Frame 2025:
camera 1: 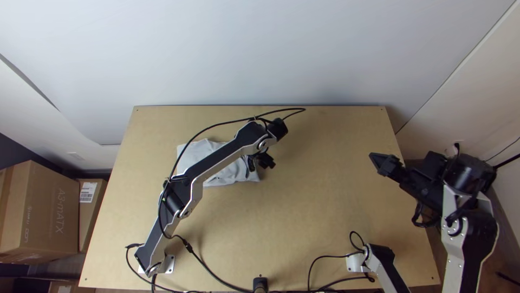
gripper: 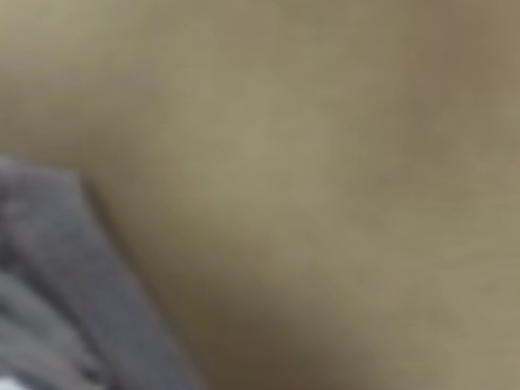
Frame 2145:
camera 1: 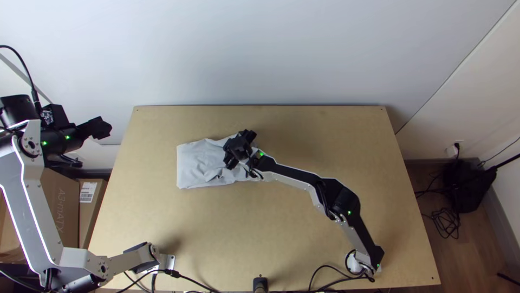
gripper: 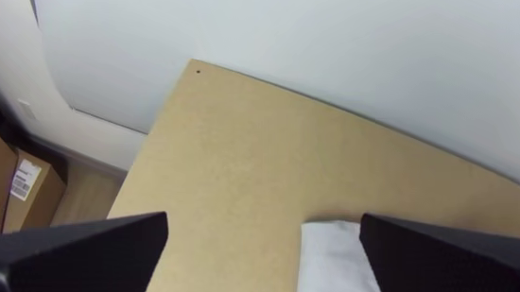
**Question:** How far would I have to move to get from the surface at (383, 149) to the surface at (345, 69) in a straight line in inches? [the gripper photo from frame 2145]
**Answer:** 6.4

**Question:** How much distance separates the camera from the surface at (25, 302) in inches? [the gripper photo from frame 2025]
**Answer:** 6.6

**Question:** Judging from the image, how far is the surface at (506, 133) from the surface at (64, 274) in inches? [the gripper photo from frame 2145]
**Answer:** 28.4

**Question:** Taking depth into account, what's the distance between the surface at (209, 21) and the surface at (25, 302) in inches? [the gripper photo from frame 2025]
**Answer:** 4.5

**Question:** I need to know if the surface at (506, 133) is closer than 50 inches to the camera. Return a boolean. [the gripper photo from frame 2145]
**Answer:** true

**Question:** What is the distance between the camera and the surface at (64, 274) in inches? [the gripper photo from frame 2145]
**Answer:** 2.0

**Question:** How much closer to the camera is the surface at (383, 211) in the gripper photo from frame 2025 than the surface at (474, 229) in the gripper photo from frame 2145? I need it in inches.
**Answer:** 12.7

